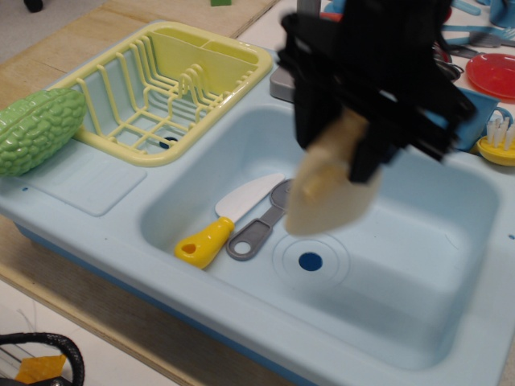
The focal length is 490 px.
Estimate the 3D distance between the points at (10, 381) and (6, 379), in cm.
0.2
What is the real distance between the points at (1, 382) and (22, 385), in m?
0.012
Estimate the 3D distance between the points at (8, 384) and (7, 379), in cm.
0.3
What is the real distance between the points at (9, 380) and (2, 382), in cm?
0.4
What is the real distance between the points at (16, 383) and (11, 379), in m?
0.004
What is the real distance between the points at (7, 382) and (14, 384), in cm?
0.4
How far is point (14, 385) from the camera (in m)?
0.254
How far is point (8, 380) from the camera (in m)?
0.256
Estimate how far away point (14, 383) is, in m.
0.255
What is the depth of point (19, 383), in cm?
25.5
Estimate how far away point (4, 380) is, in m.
0.256
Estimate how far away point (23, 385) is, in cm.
25.4
